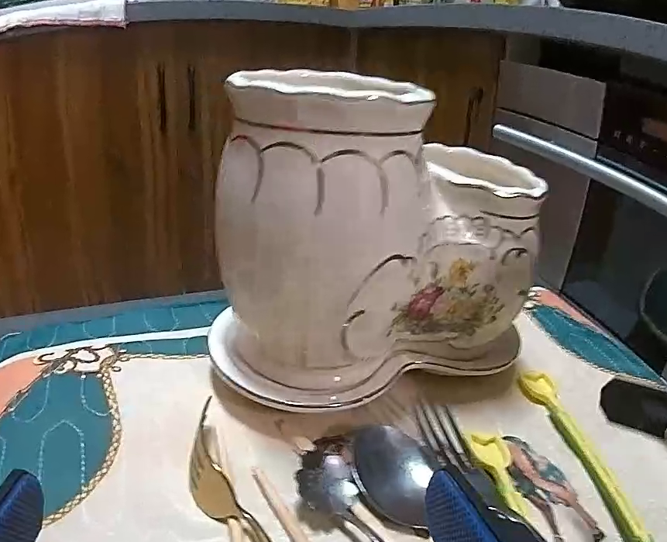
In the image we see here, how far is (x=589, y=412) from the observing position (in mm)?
257

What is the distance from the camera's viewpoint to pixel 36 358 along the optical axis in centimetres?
23.2

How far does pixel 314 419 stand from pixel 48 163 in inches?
36.33

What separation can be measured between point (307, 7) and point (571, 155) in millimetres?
686

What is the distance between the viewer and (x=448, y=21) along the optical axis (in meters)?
0.708

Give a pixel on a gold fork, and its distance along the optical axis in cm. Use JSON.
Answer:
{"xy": [208, 478], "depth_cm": 18.3}

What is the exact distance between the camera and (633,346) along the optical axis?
0.525 metres

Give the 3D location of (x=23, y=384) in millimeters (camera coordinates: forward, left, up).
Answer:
(211, 164, -57)

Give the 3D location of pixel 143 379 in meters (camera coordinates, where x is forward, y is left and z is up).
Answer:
(0.231, 0.099, -0.056)

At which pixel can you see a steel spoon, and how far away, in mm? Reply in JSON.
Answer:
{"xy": [390, 478], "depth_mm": 183}

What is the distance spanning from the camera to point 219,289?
118.7 cm

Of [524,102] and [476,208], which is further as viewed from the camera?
[524,102]

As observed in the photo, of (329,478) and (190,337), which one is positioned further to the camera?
(190,337)

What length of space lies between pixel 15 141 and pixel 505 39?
3.082ft

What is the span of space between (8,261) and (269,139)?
1.022m

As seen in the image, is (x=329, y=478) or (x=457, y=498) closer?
(x=457, y=498)

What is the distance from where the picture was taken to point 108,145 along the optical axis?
3.008 ft

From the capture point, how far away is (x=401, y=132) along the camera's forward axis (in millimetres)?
174

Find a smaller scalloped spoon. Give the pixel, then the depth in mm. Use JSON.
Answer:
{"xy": [324, 474], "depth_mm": 176}

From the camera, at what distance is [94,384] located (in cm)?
21.9
